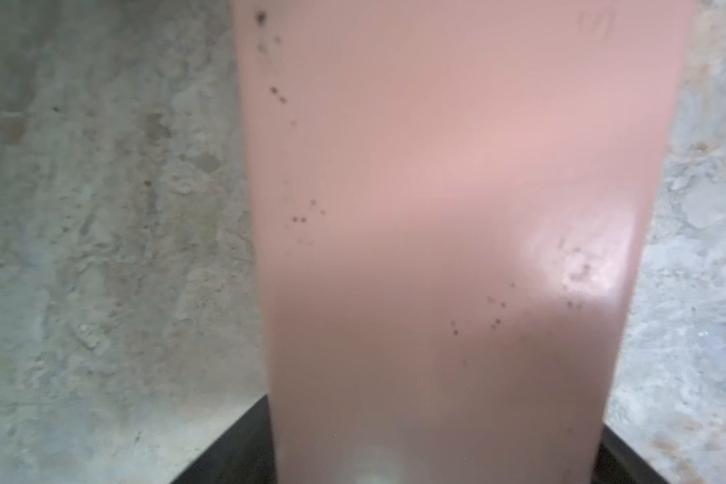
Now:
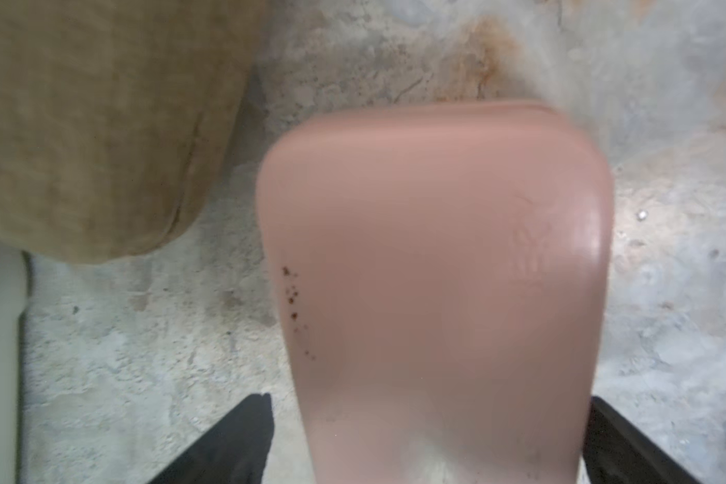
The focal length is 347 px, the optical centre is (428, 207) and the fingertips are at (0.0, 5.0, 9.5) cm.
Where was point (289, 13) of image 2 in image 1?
out of view
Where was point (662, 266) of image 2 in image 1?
[701, 93]
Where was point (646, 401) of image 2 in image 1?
[667, 280]
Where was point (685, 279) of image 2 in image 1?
[723, 112]
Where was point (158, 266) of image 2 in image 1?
[47, 68]
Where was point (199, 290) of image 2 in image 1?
[109, 111]
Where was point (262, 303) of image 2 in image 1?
[202, 134]
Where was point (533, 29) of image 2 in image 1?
out of view
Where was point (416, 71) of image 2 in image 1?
out of view
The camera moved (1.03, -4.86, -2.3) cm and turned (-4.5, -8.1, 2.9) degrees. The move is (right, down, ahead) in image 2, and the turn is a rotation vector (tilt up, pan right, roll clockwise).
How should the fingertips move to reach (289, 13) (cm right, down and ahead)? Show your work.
Match in image 1: out of view, so can't triangulate
Estimated depth ≈ 7.9 cm
Right of the camera ≈ -3.2 cm
Down from the camera ≈ -4.2 cm
From the fingertips = (right, down, depth) - fingertips = (-3.2, -4.2, 7.9) - (0.0, 5.0, 9.5) = (-3.2, -9.2, -1.6) cm
Between the fingers? no
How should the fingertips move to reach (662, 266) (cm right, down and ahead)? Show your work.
Match in image 1: (701, 93)
Lens distortion: small
Without the rotation = (701, 93) rotated by (4.5, 8.1, -2.9) degrees = (795, 26)
Shift in y = 26 - 266 = -240 px
Pixels from centre = 26 - 207 = -181 px
Depth = (focal length * move down - pixels from centre * move ahead) / shift = (347 * (-4.86) - (-181) * (-2.3)) / (-240) = (-1686.42 - 416.3) / (-240) = -2102.72 / (-240) = 8.8 cm
Right of the camera = (x - centre x) * depth / focal length = (662 - 428) * 8.8 / 347 = 5.9 cm
Down from the camera = (y - centre y) * depth / focal length = (266 - 207) * 8.8 / 347 = 1.5 cm
From the fingertips = (right, down, depth) - fingertips = (5.9, 1.5, 8.8) - (0.0, 5.0, 9.5) = (5.9, -3.5, -0.7) cm
Between the fingers? no
